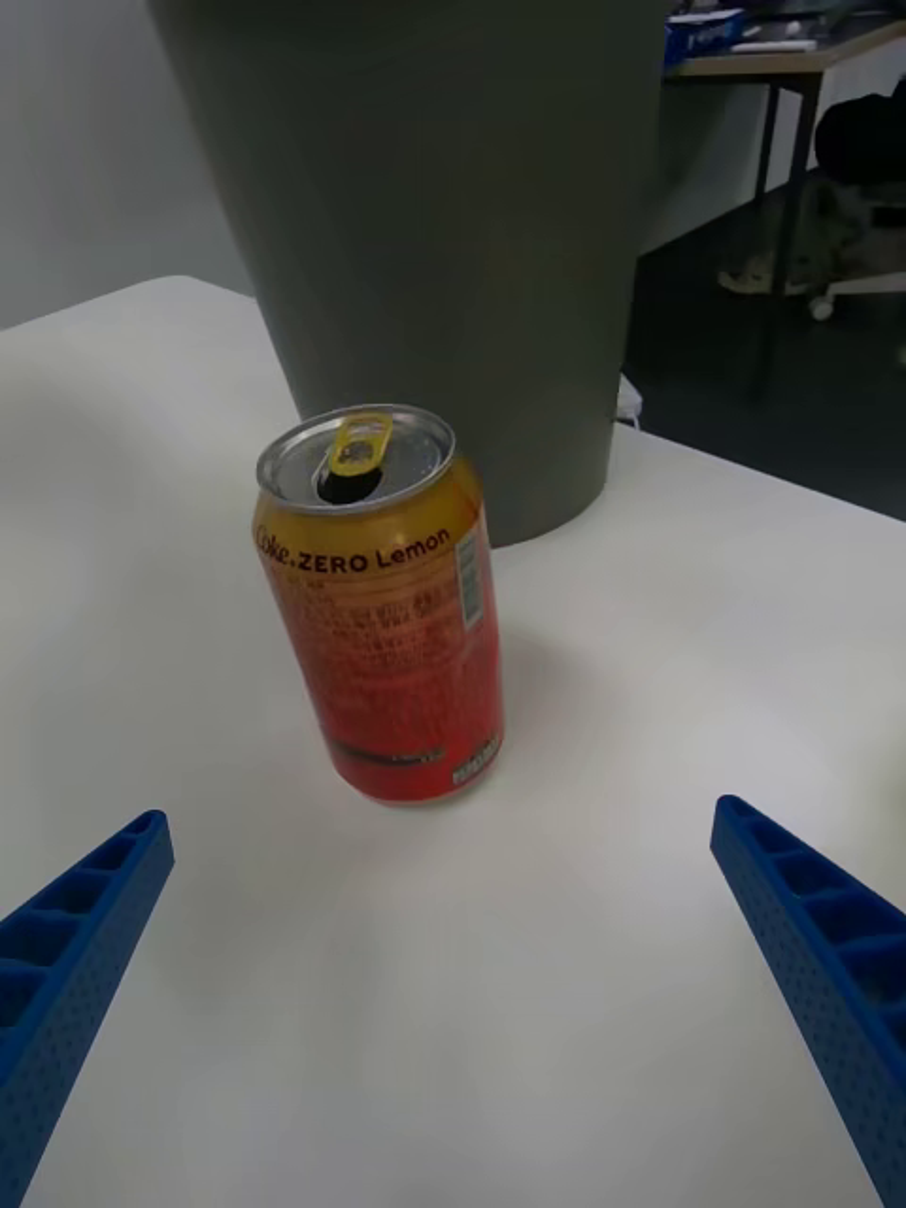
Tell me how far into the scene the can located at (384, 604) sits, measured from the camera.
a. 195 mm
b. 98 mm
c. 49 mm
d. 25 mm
a
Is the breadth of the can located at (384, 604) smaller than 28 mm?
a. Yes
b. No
b
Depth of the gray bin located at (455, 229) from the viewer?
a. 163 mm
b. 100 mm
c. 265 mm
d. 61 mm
c
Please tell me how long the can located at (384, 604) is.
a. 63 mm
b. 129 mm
b
